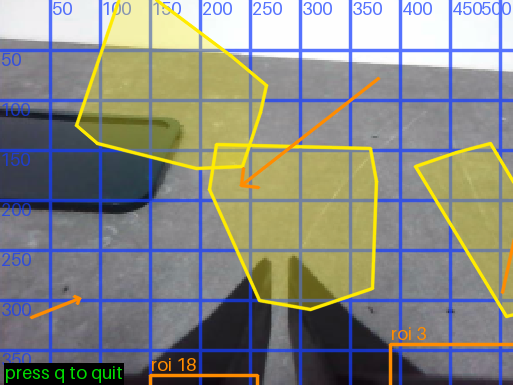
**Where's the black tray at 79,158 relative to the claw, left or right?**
left

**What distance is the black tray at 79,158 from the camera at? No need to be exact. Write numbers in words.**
three hundred sixty-five millimetres

